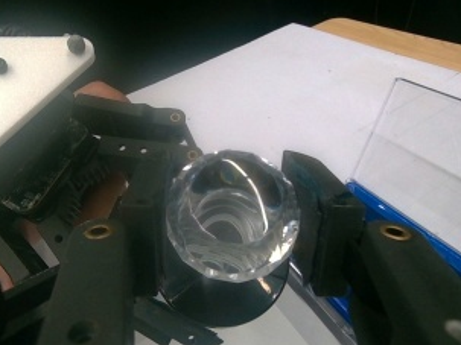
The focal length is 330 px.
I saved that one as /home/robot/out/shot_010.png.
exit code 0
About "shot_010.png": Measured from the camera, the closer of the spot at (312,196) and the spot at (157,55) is the spot at (312,196).
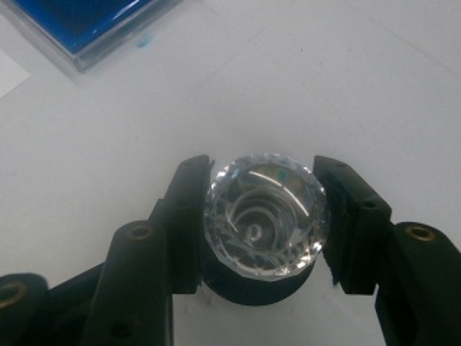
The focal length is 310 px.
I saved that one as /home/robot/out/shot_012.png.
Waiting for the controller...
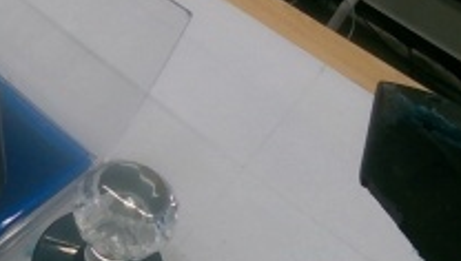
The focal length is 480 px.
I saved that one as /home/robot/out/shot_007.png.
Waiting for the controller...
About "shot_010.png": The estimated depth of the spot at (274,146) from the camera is 0.339 metres.
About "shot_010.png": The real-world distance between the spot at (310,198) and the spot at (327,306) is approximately 0.147 metres.
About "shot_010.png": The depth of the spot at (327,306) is 0.209 metres.
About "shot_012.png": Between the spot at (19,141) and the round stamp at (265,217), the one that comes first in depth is the round stamp at (265,217).
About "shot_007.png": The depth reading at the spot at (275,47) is 0.385 metres.
